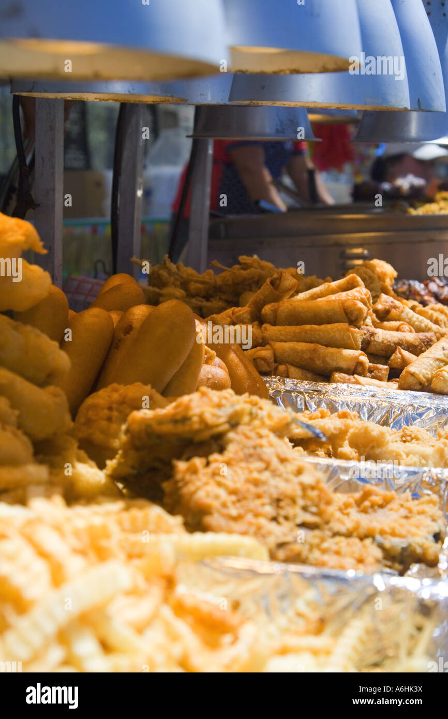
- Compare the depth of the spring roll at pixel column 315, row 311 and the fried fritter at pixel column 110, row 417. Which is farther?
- the spring roll
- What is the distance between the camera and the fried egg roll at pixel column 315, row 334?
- 129.5 centimeters.
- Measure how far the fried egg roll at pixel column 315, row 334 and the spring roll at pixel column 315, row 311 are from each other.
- 4.0 centimeters or so.
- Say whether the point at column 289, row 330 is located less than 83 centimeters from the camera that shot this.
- No
